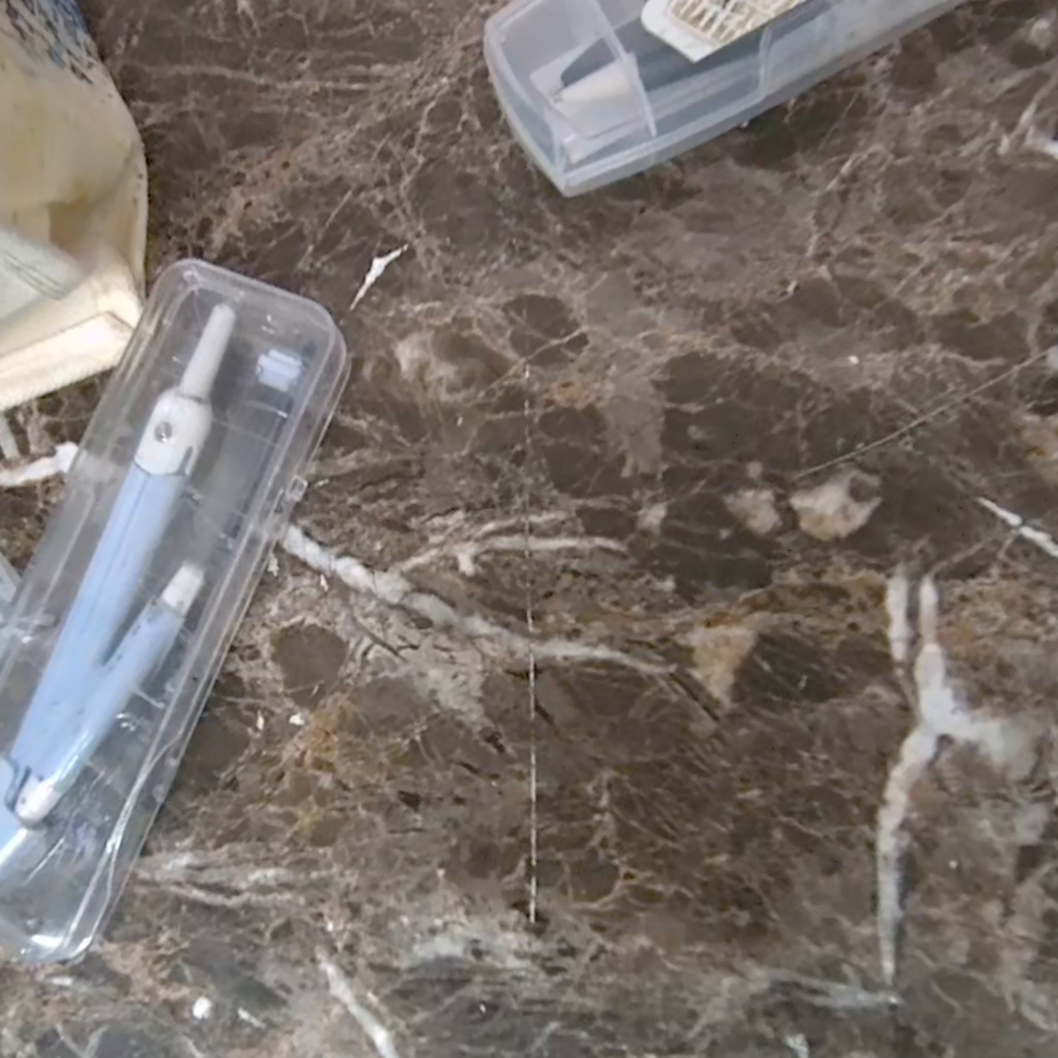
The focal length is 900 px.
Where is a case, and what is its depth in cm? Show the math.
Location: (81, 709)
Edge pixels: (29, 567), (222, 655)
Size in the image = sqrt((222 - 29)^2 + (655 - 567)^2) = 212 px
Real size ≈ 4.7 cm
Depth = focal length * real size / size in the image = 900 * 4.7 / 212 = 20.0 cm
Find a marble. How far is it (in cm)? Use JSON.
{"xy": [897, 477], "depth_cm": 17.6}
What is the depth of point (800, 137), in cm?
19.2
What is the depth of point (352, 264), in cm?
20.7
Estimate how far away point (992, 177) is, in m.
0.18
